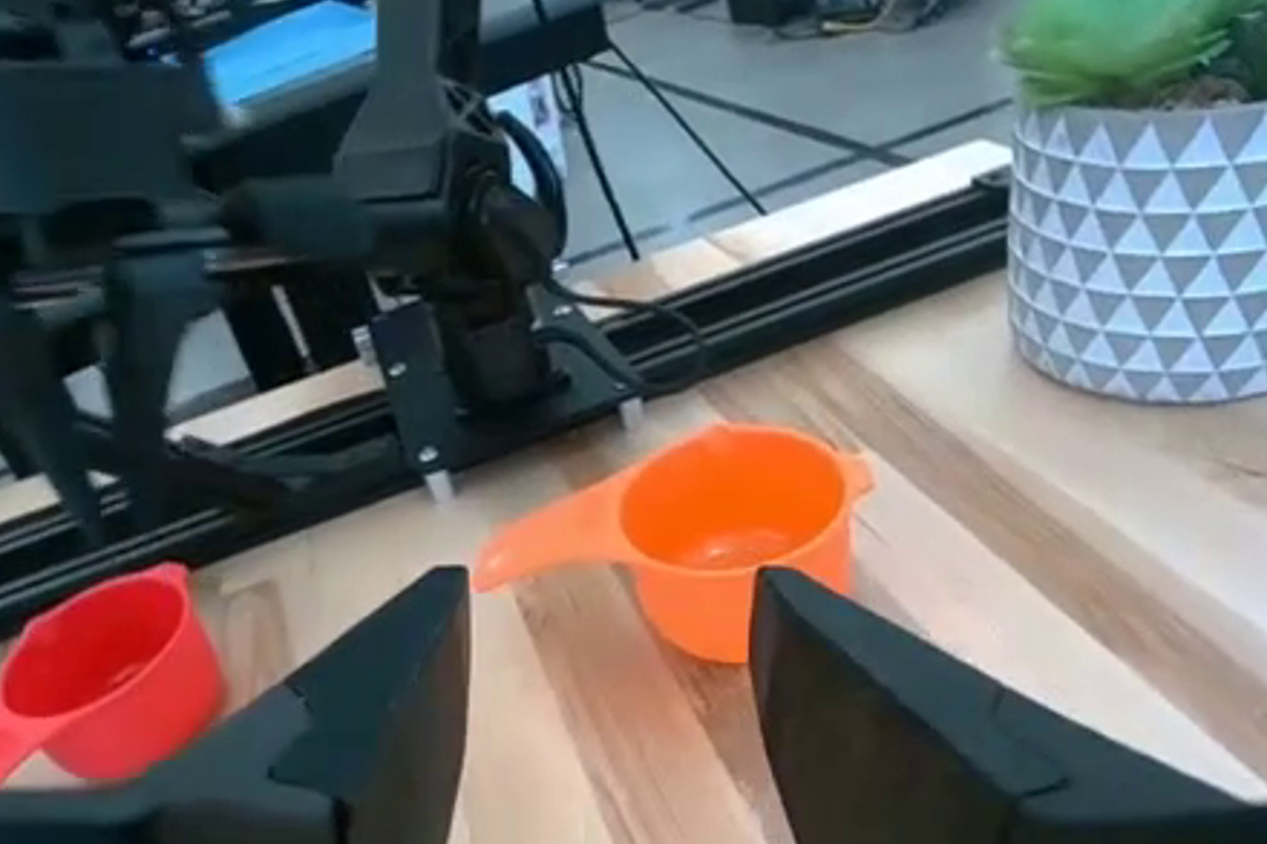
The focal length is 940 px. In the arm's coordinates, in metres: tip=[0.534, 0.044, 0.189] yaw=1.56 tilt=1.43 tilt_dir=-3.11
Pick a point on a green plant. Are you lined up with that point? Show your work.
Green plant: at (1153, 18)
Where the gripper would land if lowered straight down: below the image
Offset right in the image ≈ 0.224 m
Offset up in the image ≈ 0.295 m
Image right, in the arm's axes = (cos(yaw), sin(yaw)) = (cos(1.56), sin(1.56)) = (0.011, 1.000)
Image up, in the arm's axes = (-sin(yaw), cos(yaw)) = (-1.000, 0.011)
Move = offset right × image right + offset up × image up = 0.224 × (0.011, 1.000) + 0.295 × (-1.000, 0.011) = (-0.293, 0.227) m
New position = tip + move = (0.534, 0.044) + (-0.293, 0.227) = (0.241, 0.271) m
Distance to move = √((-0.293)² + 0.227²) = 0.371 m
Lined up (within 0.02 m)? 0.371 ≥ 0.02, so no
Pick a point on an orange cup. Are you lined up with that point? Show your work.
Orange cup: at (732, 537)
Where the gripper would land if lowered straight down: below the image
Offset right in the image ≈ 0.026 m
Offset up in the image ≈ 0.228 m
Image right, in the arm's axes = (cos(yaw), sin(yaw)) = (cos(1.56), sin(1.56)) = (0.011, 1.000)
Image up, in the arm's axes = (-sin(yaw), cos(yaw)) = (-1.000, 0.011)
Move = offset right × image right + offset up × image up = 0.026 × (0.011, 1.000) + 0.228 × (-1.000, 0.011) = (-0.228, 0.029) m
New position = tip + move = (0.534, 0.044) + (-0.228, 0.029) = (0.306, 0.073) m
Distance to move = √((-0.228)² + 0.029²) = 0.230 m
Lined up (within 0.02 m)? 0.230 ≥ 0.02, so no
